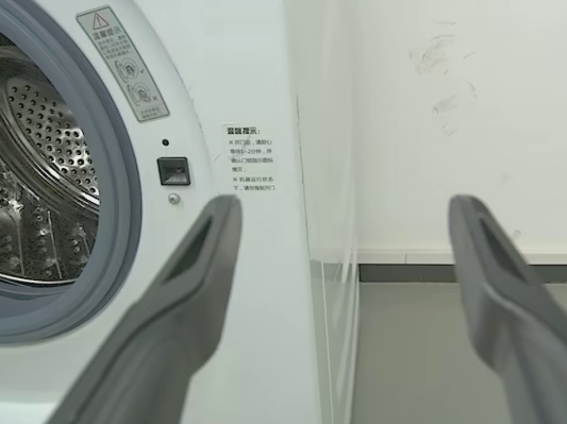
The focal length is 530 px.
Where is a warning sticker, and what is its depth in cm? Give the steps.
Position in the image: (101, 26)
Endpoints: (92, 11), (157, 118)
Size in pixels = √((157 - 92)² + (118 - 11)²) = 125 px
Real size ≈ 8.2 cm
Distance = focal length × real size / size in pixels = 530 × 8.2 / 125 = 34.8 cm
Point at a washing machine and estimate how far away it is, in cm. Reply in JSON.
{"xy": [6, 10], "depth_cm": 35.3}
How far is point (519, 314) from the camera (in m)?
0.081
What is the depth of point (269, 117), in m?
0.347
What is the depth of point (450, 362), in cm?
88.5
